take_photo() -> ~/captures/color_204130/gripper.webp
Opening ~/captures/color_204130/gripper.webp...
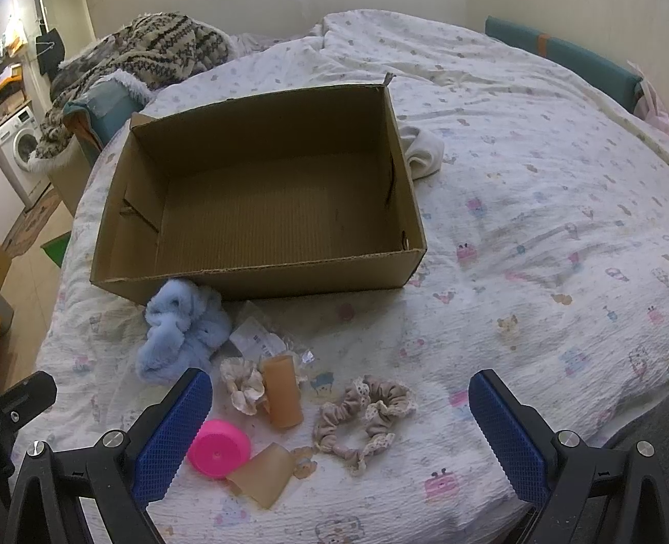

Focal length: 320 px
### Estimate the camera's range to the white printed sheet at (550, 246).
30.0cm.

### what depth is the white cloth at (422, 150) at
36.2cm.

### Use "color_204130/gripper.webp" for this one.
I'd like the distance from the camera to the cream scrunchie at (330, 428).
20.0cm.

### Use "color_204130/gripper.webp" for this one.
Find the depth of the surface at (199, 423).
9.3cm.

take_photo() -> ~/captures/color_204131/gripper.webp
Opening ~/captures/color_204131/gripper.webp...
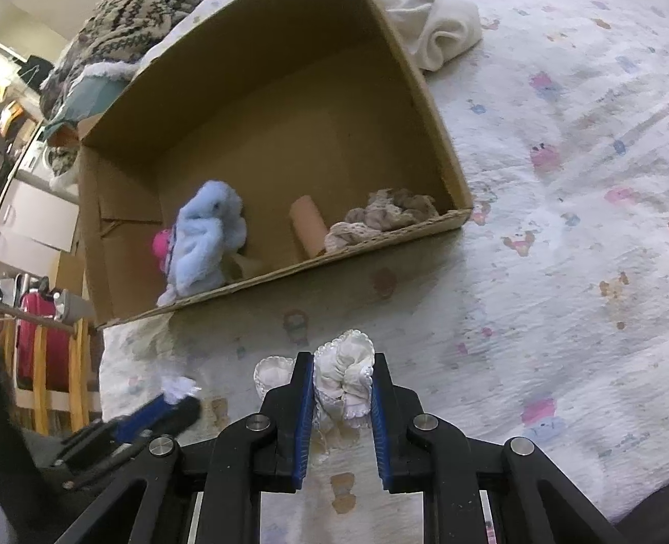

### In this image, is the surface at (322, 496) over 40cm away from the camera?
Nope.

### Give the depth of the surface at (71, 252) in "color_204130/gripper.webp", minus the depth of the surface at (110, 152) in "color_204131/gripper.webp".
10.7cm.

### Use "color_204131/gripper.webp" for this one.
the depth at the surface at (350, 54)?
22.1cm.

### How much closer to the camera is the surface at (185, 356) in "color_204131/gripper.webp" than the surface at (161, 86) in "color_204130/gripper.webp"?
41.2cm.

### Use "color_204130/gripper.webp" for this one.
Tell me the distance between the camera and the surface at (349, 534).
14.0cm.

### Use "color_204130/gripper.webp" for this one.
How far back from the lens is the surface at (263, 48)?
120.6cm.

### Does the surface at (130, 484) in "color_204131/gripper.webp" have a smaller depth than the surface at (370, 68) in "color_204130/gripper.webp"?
Yep.

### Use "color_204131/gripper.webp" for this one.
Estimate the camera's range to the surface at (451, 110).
21.9cm.

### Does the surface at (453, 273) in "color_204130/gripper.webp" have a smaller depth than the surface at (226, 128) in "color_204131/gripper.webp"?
Nope.

